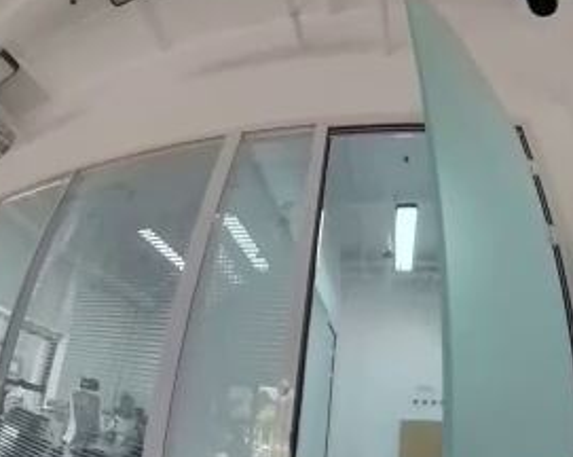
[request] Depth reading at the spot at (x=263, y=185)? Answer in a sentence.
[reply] The range from the camera to the spot at (x=263, y=185) is 4.7ft.
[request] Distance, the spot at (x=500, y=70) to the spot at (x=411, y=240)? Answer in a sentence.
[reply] The distance of the spot at (x=500, y=70) from the spot at (x=411, y=240) is about 6.4ft.
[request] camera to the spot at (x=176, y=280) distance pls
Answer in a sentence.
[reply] The spot at (x=176, y=280) has a depth from the camera of 4.2ft.
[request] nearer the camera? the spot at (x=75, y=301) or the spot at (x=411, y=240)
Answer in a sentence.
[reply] Comparing the spot at (x=75, y=301) with the spot at (x=411, y=240), the nearer to the camera is the spot at (x=75, y=301).
